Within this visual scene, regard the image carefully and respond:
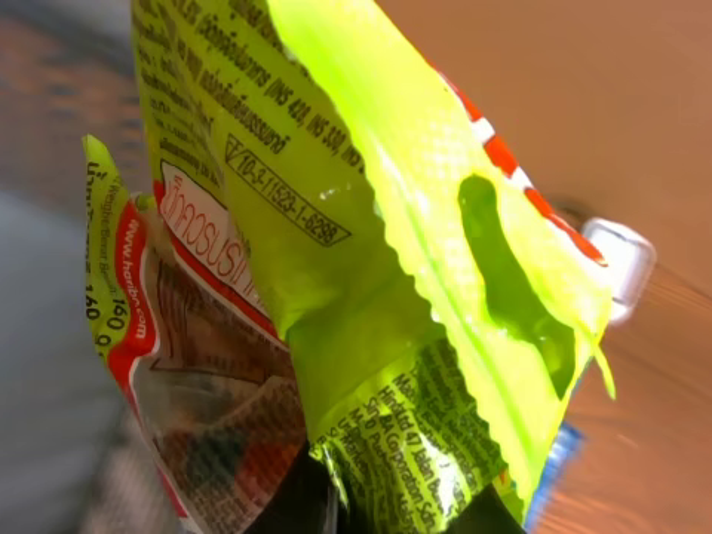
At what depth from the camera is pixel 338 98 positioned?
67 mm

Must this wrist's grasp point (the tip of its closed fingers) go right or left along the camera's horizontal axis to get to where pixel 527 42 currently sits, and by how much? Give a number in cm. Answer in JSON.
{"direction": "right", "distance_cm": 16.7}

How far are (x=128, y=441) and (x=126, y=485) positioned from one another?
3.1 centimetres

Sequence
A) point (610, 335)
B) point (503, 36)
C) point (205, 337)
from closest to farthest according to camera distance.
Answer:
point (205, 337) < point (503, 36) < point (610, 335)

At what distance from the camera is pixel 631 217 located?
2.147ft

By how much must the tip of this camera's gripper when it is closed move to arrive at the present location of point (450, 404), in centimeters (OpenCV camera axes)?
(0.9, -1.6, -3.2)

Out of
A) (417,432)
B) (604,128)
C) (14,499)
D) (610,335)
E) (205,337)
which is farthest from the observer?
(610,335)

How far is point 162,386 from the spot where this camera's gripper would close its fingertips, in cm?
6.2

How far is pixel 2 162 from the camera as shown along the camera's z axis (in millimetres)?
371

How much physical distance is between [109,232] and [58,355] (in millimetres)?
287

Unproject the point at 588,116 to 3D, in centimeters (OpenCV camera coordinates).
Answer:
(25.9, -16.8, 52.3)

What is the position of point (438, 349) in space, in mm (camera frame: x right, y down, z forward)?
(11, 11, 64)

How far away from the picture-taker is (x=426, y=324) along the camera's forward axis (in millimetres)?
64

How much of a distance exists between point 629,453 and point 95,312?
706mm

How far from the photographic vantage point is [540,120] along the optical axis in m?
0.556

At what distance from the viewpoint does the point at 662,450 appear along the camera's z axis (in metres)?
0.656

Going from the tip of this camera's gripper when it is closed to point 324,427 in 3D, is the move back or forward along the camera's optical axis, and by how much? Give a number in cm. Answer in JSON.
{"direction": "back", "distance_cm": 2.8}

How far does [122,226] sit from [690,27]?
1.563ft

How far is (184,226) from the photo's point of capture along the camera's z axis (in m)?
0.118

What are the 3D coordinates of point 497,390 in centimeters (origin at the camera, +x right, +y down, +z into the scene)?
(2.0, 1.7, 6.6)

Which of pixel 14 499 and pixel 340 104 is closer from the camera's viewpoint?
pixel 340 104

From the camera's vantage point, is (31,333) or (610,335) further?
(610,335)

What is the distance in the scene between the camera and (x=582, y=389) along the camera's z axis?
614 mm

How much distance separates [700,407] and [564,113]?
1.694 ft

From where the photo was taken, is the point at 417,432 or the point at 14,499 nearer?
the point at 417,432

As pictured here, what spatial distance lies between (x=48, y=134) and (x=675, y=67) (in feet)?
1.824

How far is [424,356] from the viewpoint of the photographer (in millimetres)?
64
